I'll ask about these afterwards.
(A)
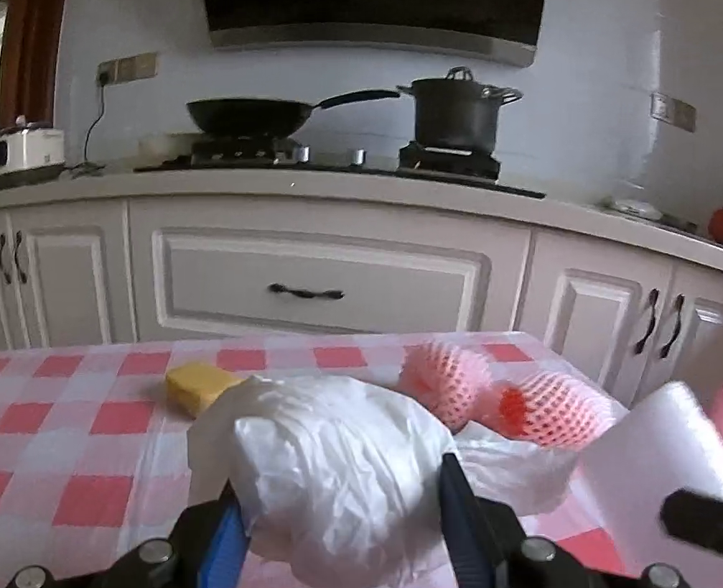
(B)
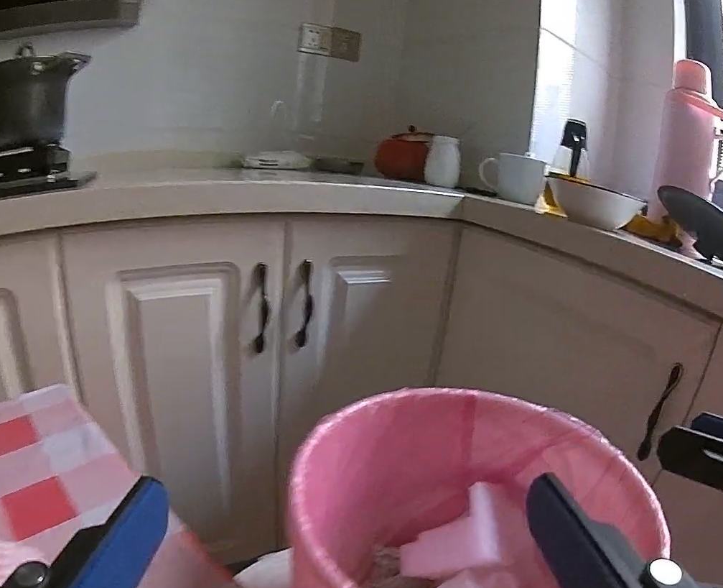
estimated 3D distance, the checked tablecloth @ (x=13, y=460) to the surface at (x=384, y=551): 35 centimetres
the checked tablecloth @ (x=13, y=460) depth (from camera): 27 centimetres
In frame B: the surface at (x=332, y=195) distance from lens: 58 centimetres
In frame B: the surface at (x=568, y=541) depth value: 8 centimetres
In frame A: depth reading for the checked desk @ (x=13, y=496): 24 centimetres
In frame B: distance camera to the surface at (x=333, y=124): 116 centimetres
